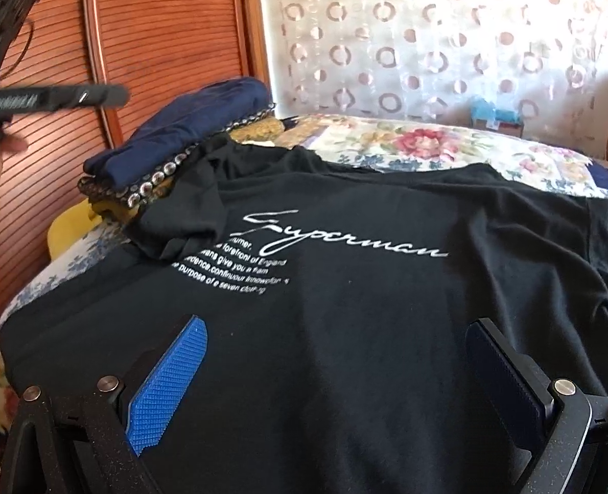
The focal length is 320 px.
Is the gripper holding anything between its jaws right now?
No, its jaws are wide open and nothing is gripped between them.
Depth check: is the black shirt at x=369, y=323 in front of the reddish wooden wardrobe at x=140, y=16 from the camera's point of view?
Yes
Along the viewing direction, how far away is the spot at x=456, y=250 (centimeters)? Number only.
22.6
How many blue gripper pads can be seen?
Two blue pads.
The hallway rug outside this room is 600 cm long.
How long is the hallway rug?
The hallway rug is 600 cm long.
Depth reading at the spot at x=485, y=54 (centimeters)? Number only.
139.1
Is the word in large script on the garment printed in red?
No, it is printed in white.
